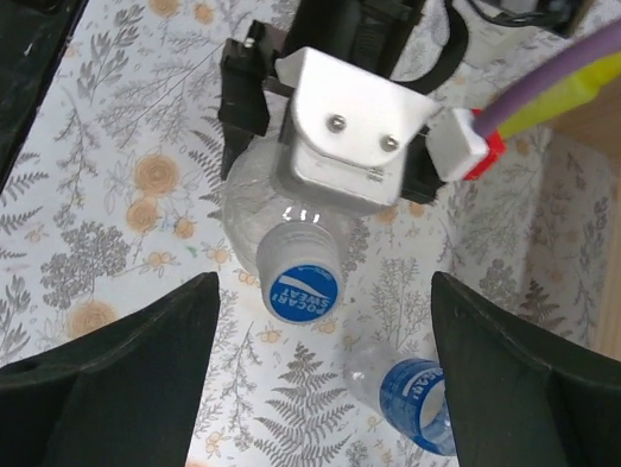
the floral worktop at <102, 207> farther than the surface at <577, 387> by:
37.2 cm
real distance the surface at <156, 68> to the surface at <327, 345>:
32.4 cm
